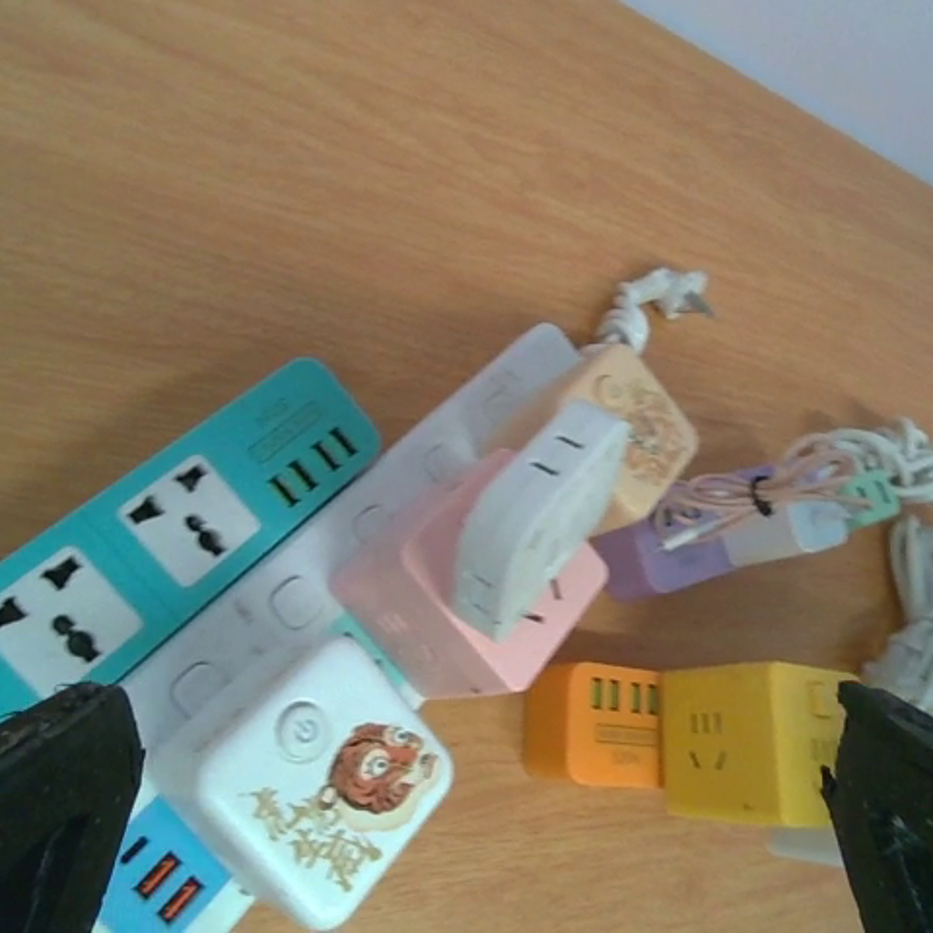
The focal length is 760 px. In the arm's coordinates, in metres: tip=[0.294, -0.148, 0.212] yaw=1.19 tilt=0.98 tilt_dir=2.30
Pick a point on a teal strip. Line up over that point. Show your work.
Teal strip: at (131, 545)
Spot straight below the gripper: (223, 744)
Offset right in the image: about -0.022 m
Offset up in the image: about 0.059 m
Image right, in the arm's axes = (cos(yaw), sin(yaw)) = (cos(1.19), sin(1.19)) = (0.372, 0.928)
Image up, in the arm's axes = (-sin(yaw), cos(yaw)) = (-0.928, 0.372)
Move = offset right * image right + offset up * image up = -0.022 * (0.372, 0.928) + 0.059 * (-0.928, 0.372) = (-0.063, 0.002) m
New position = tip + move = (0.294, -0.148) + (-0.063, 0.002) = (0.231, -0.146) m
Distance to move = sqrt((-0.063)^2 + 0.002^2) = 0.063 m
Lined up before moving (within 0.02 m)? 0.063 >= 0.02, so no
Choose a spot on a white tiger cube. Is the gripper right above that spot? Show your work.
White tiger cube: at (315, 768)
Spot straight below the gripper: (223, 744)
Offset right in the image: about 0.024 m
Offset up in the image: about -0.006 m
Image right, in the arm's axes = (cos(yaw), sin(yaw)) = (cos(1.19), sin(1.19)) = (0.372, 0.928)
Image up, in the arm's axes = (-sin(yaw), cos(yaw)) = (-0.928, 0.372)
Move = offset right * image right + offset up * image up = 0.024 * (0.372, 0.928) + (-0.006) * (-0.928, 0.372) = (0.014, 0.020) m
New position = tip + move = (0.294, -0.148) + (0.014, 0.020) = (0.308, -0.128) m
Distance to move = sqrt(0.014^2 + 0.020^2) = 0.024 m
Lined up (within 0.02 m)? 0.024 >= 0.02, so no
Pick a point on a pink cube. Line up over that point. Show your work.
Pink cube: at (416, 601)
Spot straight below the gripper: (223, 744)
Offset right in the image: about 0.055 m
Offset up in the image: about 0.043 m
Image right, in the arm's axes = (cos(yaw), sin(yaw)) = (cos(1.19), sin(1.19)) = (0.372, 0.928)
Image up, in the arm's axes = (-sin(yaw), cos(yaw)) = (-0.928, 0.372)
Move = offset right * image right + offset up * image up = 0.055 * (0.372, 0.928) + 0.043 * (-0.928, 0.372) = (-0.019, 0.067) m
New position = tip + move = (0.294, -0.148) + (-0.019, 0.067) = (0.275, -0.081) m
Distance to move = sqrt((-0.019)^2 + 0.067^2) = 0.070 m
Lined up before moving (within 0.02 m)? 0.070 >= 0.02, so no
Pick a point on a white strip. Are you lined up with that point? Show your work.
White strip: at (442, 438)
Spot straight below the gripper: (223, 744)
Offset right in the image: about 0.088 m
Offset up in the image: about 0.122 m
Image right, in the arm's axes = (cos(yaw), sin(yaw)) = (cos(1.19), sin(1.19)) = (0.372, 0.928)
Image up, in the arm's axes = (-sin(yaw), cos(yaw)) = (-0.928, 0.372)
Move = offset right * image right + offset up * image up = 0.088 * (0.372, 0.928) + 0.122 * (-0.928, 0.372) = (-0.080, 0.127) m
New position = tip + move = (0.294, -0.148) + (-0.080, 0.127) = (0.214, -0.021) m
Distance to move = sqrt((-0.080)^2 + 0.127^2) = 0.150 m
Lined up (within 0.02 m)? 0.150 >= 0.02, so no
